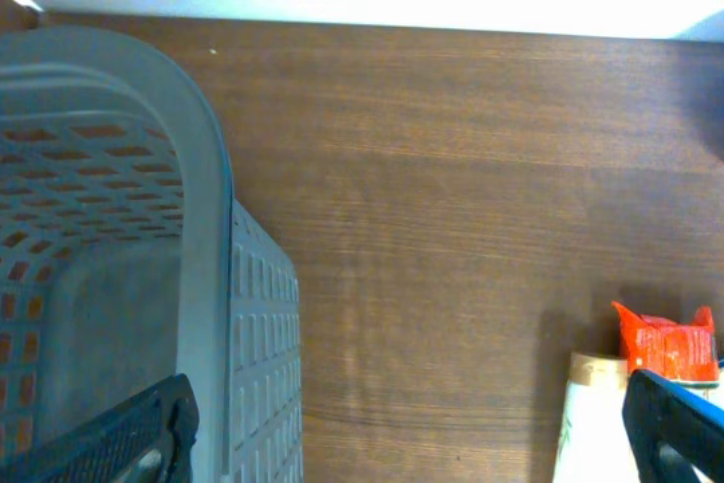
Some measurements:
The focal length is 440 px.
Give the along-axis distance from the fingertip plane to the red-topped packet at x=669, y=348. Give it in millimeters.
About 228 millimeters along the axis.

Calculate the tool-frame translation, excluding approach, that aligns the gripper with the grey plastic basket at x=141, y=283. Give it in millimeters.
The sideways and vertical offset from the gripper's axis to the grey plastic basket at x=141, y=283 is 271 millimeters left and 154 millimeters down.

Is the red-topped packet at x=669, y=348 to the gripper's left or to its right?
That's right.

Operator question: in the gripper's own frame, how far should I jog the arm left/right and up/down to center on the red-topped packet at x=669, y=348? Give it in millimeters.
In the gripper's frame, pointing the fingers straight at the red-topped packet at x=669, y=348 calls for a shift of 224 millimeters right and 177 millimeters down.

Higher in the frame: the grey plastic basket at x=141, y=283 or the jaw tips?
In the frame, the grey plastic basket at x=141, y=283 appears higher than the jaw tips.

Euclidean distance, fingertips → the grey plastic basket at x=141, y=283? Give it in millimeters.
The fingertips are 431 millimeters from the grey plastic basket at x=141, y=283.

